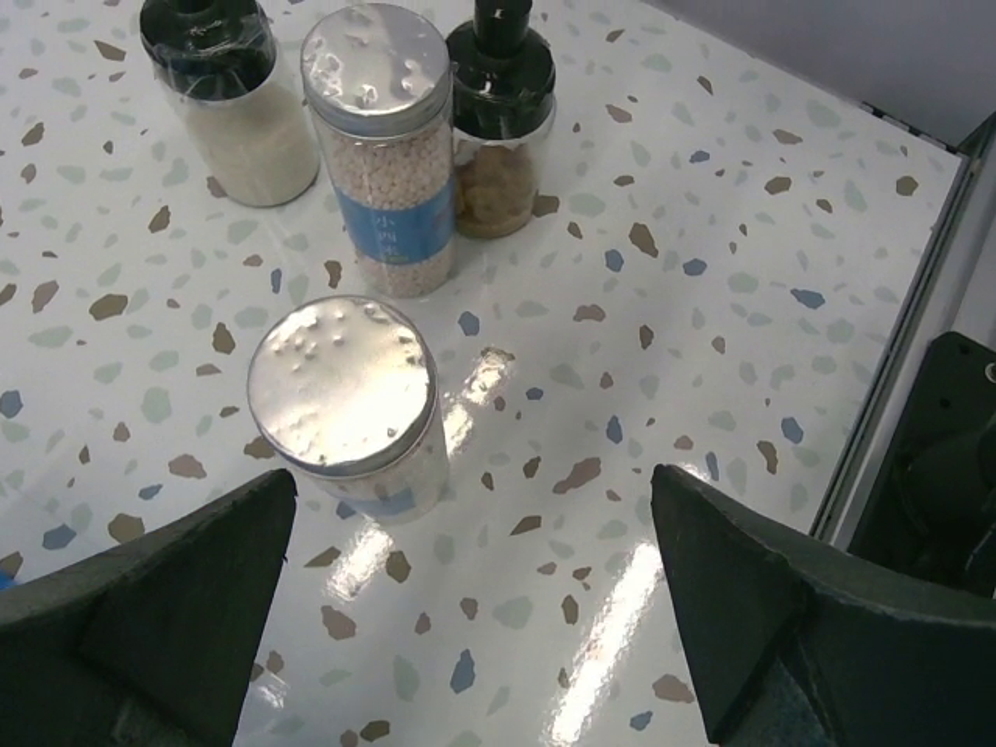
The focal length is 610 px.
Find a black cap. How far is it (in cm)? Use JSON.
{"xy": [503, 30], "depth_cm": 26.0}
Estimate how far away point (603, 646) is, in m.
0.304
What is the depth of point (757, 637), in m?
0.089
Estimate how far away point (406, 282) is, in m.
0.343
